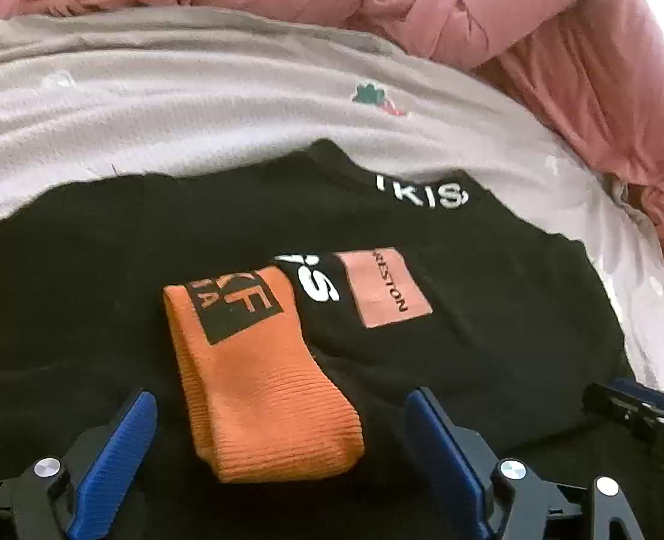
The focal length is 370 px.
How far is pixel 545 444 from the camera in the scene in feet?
0.502

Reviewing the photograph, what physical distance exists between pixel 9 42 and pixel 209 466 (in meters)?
0.467

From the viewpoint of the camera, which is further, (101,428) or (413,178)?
(413,178)

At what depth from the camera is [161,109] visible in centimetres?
22.2

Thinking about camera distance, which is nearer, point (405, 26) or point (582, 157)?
point (405, 26)

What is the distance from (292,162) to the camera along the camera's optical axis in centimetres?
22.1

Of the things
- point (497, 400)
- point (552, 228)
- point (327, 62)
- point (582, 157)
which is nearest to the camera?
point (497, 400)

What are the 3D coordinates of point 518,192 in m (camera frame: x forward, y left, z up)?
(0.339, -0.192, 0.080)

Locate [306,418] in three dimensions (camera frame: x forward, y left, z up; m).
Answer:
(0.107, 0.007, -0.045)

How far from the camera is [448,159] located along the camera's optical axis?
312mm

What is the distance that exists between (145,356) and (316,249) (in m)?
0.098

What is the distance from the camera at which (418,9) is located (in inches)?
14.94

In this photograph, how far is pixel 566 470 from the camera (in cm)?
14.7

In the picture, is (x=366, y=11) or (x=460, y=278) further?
(x=366, y=11)

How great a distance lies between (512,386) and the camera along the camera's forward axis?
6.68 inches

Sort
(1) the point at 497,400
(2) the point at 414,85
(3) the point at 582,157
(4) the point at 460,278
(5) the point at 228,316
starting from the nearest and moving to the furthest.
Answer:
(5) the point at 228,316
(1) the point at 497,400
(4) the point at 460,278
(2) the point at 414,85
(3) the point at 582,157

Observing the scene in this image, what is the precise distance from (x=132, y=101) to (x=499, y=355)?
0.288 meters

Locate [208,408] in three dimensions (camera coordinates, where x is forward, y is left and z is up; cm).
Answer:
(10.8, 3.9, -4.4)

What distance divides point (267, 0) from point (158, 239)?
352 mm

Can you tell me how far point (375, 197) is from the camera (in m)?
0.232

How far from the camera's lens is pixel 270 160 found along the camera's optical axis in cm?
21.9

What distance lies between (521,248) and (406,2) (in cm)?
34.1

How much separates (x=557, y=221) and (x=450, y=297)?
24.6cm
